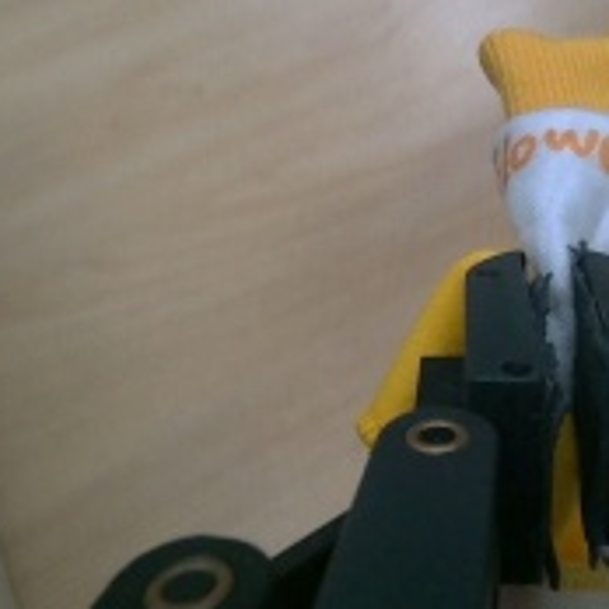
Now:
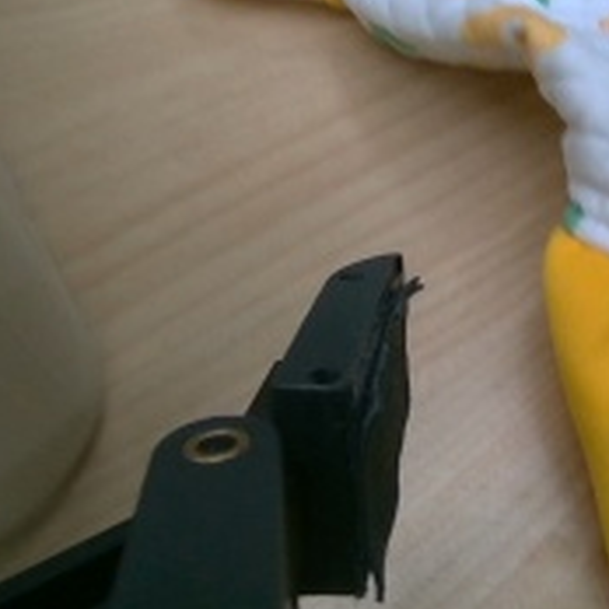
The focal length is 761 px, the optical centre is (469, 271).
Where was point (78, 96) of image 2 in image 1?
[100, 440]
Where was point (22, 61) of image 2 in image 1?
[40, 386]
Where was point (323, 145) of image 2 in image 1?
hidden
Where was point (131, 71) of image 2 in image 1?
[163, 401]
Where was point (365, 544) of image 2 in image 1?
on the gripper
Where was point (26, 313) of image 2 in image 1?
out of view
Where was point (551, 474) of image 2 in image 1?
out of view
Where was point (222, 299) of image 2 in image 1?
out of view
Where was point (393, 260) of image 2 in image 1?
on the gripper
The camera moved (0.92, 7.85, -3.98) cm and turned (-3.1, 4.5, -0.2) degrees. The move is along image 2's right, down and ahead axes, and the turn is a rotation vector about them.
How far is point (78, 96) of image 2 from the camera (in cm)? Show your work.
Same point in image 1: (100, 440)
Lens distortion: small
With the camera's turn undone = (100, 440) rotated by (3.1, -4.5, 0.2) degrees = (27, 402)
Shift in y = 402 - 96 = 306 px
Pixels from centre = 402 - 271 = 131 px
Depth = (focal length * move down - pixels from centre * move ahead) / shift = (761 * 7.85 - 131 * (-3.98)) / 306 = (5973.85 - (-521.38)) / 306 = 6495.23 / 306 = 21.2 cm
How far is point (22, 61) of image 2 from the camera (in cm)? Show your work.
Same point in image 1: (40, 386)
Lens distortion: small
With the camera's turn undone = (40, 386) rotated by (3.1, -4.5, 0.2) degrees = (-40, 347)
Shift in y = 347 - 61 = 286 px
Pixels from centre = 347 - 271 = 76 px
Depth = (focal length * move down - pixels from centre * move ahead) / shift = (761 * 7.85 - 76 * (-3.98)) / 286 = (5973.85 - (-302.48)) / 286 = 6276.33 / 286 = 21.9 cm
